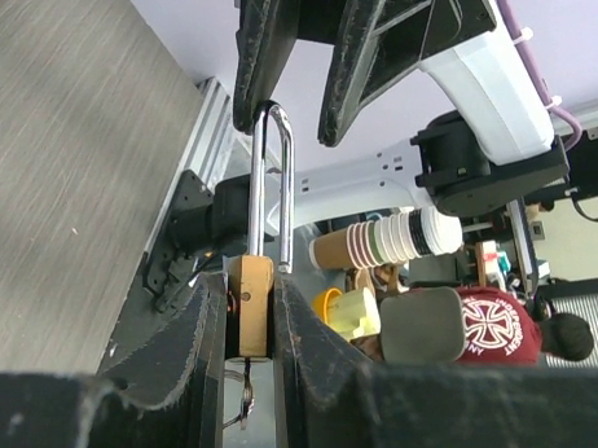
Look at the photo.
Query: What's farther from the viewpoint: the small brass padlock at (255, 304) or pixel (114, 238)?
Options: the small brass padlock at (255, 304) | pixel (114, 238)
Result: pixel (114, 238)
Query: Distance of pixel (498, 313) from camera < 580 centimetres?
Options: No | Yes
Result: Yes
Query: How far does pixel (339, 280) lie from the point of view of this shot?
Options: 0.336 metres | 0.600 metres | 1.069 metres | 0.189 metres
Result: 1.069 metres
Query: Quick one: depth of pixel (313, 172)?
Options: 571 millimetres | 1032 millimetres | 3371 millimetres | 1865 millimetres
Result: 571 millimetres
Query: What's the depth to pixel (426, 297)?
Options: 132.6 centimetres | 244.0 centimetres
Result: 244.0 centimetres
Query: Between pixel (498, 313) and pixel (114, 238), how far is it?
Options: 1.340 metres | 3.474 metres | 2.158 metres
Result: 2.158 metres
